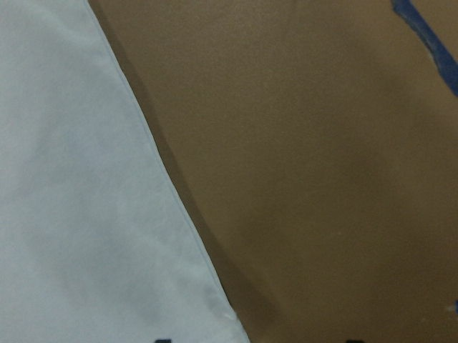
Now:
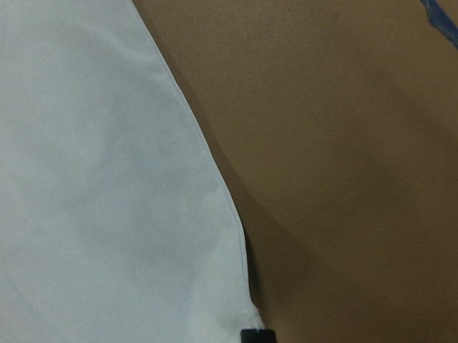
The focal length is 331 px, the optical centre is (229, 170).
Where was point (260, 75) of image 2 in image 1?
[212, 62]
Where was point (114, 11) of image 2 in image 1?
out of view
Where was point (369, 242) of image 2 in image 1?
[324, 248]
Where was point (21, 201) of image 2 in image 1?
out of view
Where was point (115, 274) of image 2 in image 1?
[45, 282]
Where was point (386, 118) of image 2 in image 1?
[345, 112]
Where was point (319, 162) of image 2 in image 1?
[273, 159]
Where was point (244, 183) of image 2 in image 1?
[191, 181]
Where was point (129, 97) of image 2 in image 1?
[68, 83]
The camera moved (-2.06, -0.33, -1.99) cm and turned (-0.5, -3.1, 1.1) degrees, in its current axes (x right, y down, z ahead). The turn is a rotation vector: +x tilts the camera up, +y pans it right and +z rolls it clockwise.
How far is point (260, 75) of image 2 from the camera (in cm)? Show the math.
In image 1: (212, 62)
Lens distortion: small
With the camera's turn undone = (212, 62) rotated by (0.5, 3.1, -1.1) degrees = (228, 59)
Shift in x = 228 - 260 = -32 px
Pixels from centre = 228 - 229 = -1 px
Depth = (focal length · move right - pixels from centre · move ahead) / shift = (331 · (-2.06) - (-1) · (-1.99)) / (-32) = (-681.86 - 1.99) / (-32) = -683.85 / (-32) = 21.4 cm
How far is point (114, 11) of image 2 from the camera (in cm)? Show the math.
In image 1: out of view, so can't triangulate
Depth ≈ 24.1 cm
